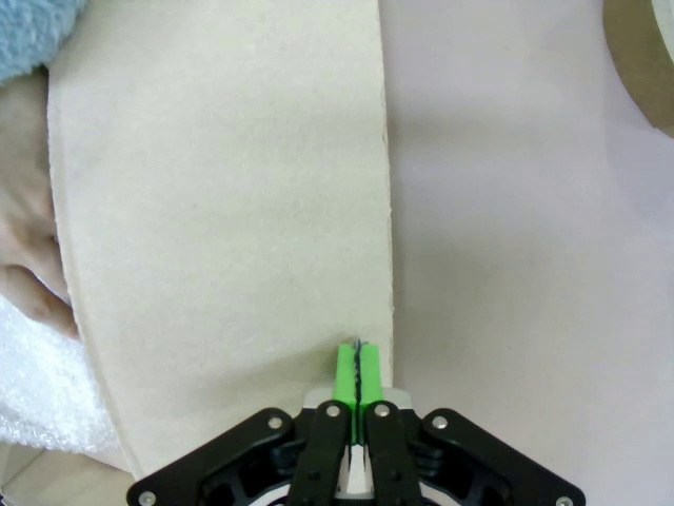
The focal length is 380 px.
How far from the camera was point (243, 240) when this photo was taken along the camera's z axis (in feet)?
0.42

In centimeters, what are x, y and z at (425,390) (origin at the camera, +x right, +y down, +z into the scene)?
(5.0, 7.3, 20.1)

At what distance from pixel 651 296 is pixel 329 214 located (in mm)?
192

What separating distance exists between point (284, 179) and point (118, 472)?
32.2cm

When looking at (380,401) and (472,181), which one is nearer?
(380,401)

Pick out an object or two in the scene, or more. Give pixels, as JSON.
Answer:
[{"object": "tape roll", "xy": [648, 54]}]

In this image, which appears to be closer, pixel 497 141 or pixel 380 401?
pixel 380 401

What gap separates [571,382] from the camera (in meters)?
0.18

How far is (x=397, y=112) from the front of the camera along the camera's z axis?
166 mm

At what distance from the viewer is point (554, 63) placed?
147 millimetres

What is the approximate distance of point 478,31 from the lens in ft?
0.49

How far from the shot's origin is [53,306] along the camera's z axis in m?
0.16

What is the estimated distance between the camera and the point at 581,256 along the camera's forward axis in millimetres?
168

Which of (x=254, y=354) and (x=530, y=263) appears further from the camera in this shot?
(x=530, y=263)

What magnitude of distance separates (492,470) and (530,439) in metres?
0.16

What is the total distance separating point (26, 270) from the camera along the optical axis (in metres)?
0.15

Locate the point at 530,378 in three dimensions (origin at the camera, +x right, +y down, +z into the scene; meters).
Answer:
(0.110, 0.067, 0.189)

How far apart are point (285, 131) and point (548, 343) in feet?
0.56
